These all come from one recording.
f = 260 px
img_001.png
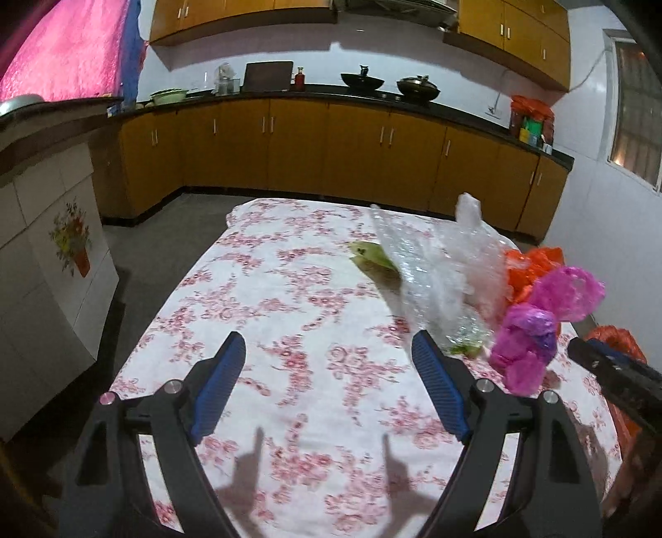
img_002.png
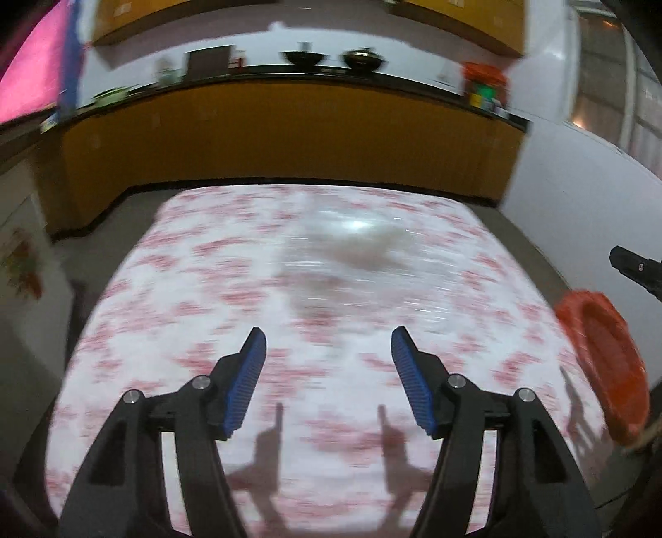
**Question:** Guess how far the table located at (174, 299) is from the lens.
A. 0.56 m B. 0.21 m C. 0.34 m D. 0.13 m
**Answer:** B. 0.21 m

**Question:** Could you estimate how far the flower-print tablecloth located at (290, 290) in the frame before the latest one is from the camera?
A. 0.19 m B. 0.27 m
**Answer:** B. 0.27 m

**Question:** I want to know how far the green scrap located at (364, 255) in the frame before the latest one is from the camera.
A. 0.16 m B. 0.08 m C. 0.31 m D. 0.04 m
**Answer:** C. 0.31 m

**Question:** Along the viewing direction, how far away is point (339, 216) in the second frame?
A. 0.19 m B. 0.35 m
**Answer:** B. 0.35 m

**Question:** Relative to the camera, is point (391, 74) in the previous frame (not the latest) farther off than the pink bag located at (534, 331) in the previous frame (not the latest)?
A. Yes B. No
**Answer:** A. Yes

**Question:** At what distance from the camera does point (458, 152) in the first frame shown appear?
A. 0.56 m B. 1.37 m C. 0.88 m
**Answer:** B. 1.37 m

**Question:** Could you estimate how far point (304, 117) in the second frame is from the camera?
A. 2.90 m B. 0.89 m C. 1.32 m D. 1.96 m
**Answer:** C. 1.32 m

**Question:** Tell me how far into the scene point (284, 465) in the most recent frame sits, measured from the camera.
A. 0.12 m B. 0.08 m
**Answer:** A. 0.12 m

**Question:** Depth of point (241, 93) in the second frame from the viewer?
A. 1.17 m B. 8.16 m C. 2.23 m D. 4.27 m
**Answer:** A. 1.17 m

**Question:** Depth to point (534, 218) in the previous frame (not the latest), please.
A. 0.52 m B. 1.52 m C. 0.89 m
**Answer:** B. 1.52 m

